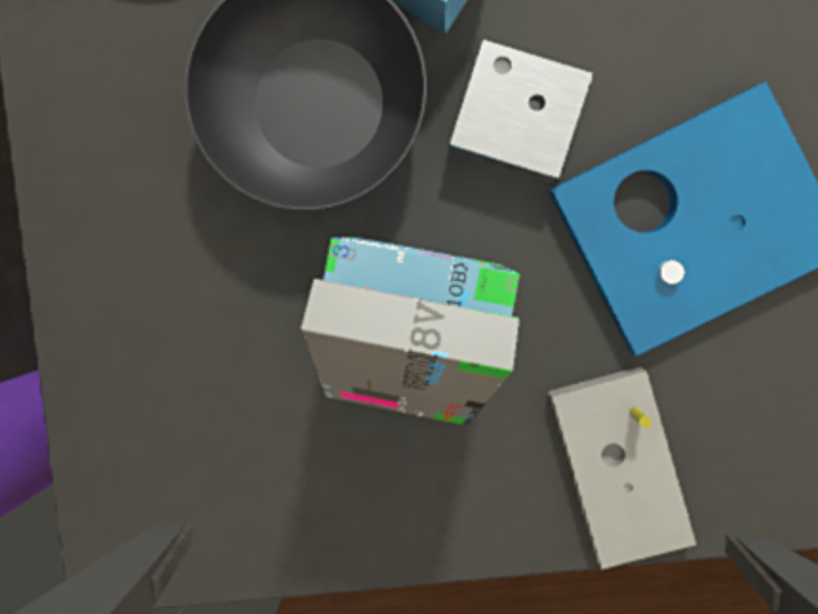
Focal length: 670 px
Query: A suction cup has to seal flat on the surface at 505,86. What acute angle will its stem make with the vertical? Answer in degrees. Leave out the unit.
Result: 0
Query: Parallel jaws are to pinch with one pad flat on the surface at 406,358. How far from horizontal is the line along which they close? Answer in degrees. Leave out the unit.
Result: 26
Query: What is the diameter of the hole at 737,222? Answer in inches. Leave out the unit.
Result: 0.3
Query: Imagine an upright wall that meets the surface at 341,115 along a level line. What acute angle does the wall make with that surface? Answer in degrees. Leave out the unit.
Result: 90
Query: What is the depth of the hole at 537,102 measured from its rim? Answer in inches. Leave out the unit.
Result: 0.7
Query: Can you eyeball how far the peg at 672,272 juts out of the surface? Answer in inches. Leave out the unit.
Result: 0.3
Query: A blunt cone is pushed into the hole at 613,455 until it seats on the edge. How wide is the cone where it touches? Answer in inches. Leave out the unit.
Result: 0.5
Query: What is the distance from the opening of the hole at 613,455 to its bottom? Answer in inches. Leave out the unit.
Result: 0.3
